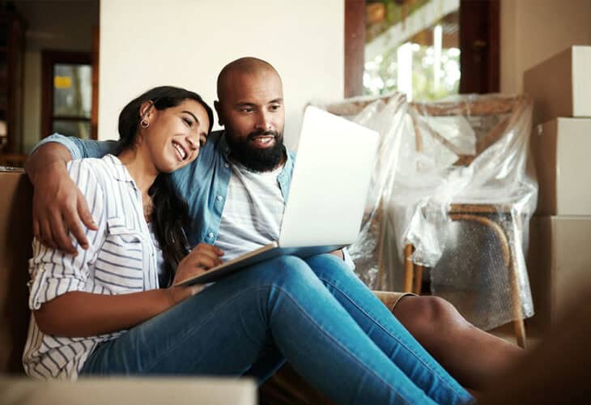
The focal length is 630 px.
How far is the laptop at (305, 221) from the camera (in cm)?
93.7
